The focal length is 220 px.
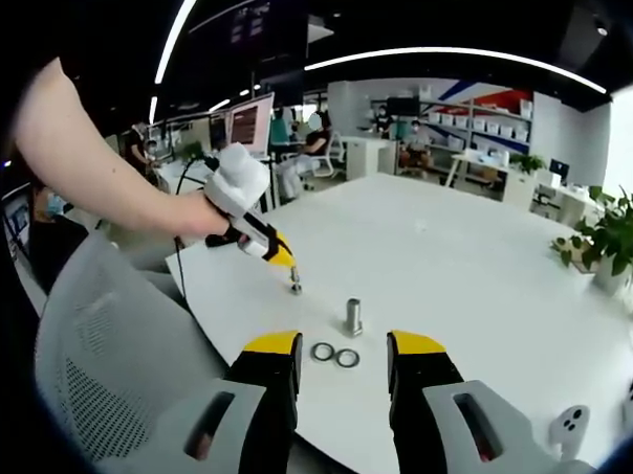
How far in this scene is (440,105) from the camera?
3.950 m

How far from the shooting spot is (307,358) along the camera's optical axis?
0.930 ft

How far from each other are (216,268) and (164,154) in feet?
14.047

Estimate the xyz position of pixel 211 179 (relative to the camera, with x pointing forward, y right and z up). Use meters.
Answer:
(0.248, -0.133, 0.071)

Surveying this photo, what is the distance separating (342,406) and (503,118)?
5.646m

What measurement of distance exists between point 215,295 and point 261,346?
0.371m

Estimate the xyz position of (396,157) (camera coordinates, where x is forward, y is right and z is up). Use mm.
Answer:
(3776, 1483, 1505)

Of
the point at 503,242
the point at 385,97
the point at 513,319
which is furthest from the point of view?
the point at 385,97

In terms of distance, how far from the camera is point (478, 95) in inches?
129.82

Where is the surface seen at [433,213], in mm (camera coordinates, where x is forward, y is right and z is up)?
(701, 410, 82)

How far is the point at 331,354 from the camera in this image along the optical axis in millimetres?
286

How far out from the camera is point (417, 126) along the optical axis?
13.361 feet

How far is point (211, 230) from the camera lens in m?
0.266

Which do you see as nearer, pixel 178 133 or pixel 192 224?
pixel 192 224

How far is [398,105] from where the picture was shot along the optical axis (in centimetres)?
349.0

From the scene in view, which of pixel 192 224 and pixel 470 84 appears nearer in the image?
pixel 192 224

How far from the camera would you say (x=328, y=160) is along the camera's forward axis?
8.604 ft

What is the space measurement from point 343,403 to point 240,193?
29.0 centimetres

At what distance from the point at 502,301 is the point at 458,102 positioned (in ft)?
18.363

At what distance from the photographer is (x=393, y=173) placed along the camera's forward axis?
386.3 cm

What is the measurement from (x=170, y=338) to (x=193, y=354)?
4.5 cm

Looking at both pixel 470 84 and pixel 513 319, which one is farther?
pixel 470 84

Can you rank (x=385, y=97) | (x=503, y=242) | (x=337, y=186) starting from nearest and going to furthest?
(x=503, y=242)
(x=337, y=186)
(x=385, y=97)
